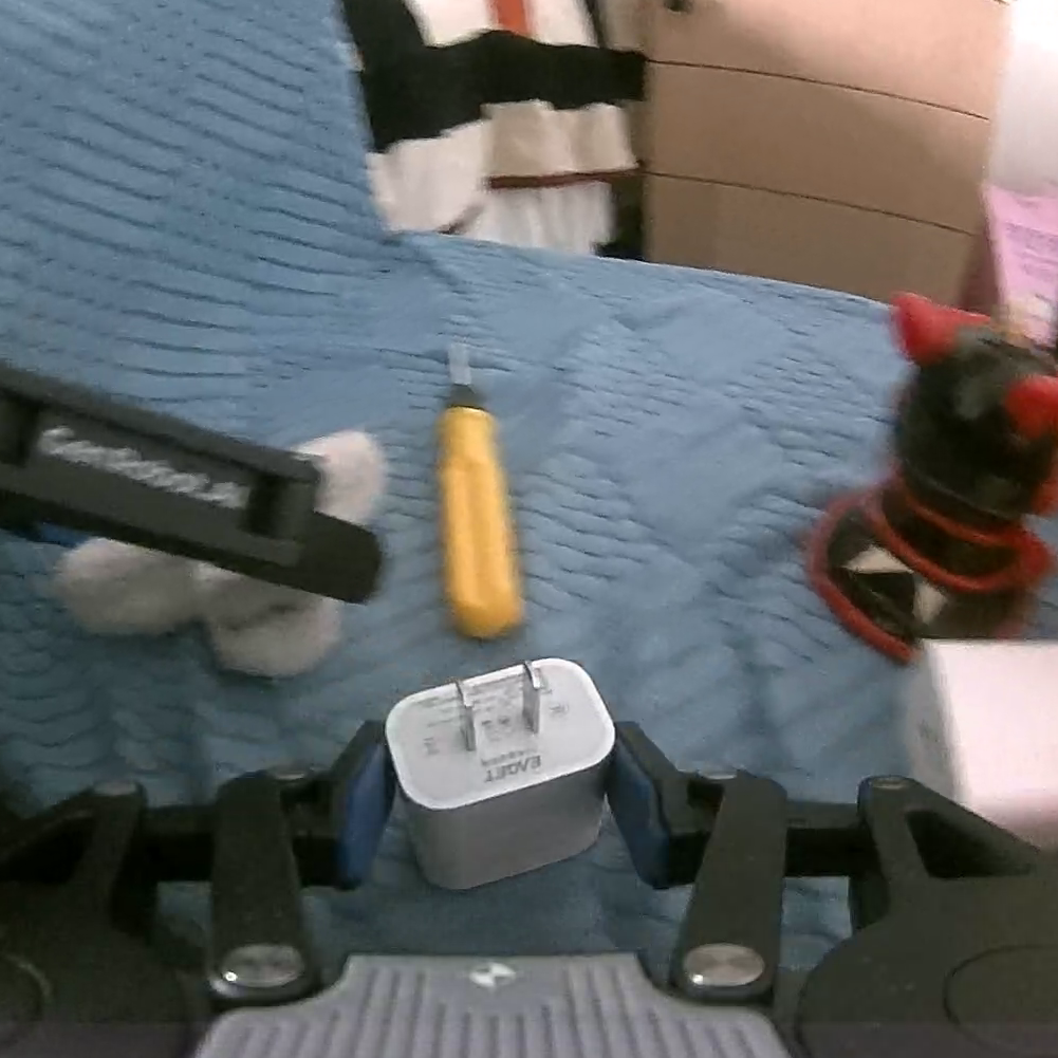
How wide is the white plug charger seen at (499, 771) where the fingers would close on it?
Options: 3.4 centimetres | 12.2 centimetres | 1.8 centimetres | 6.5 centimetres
3.4 centimetres
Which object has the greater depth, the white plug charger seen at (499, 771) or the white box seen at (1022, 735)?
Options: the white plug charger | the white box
the white box
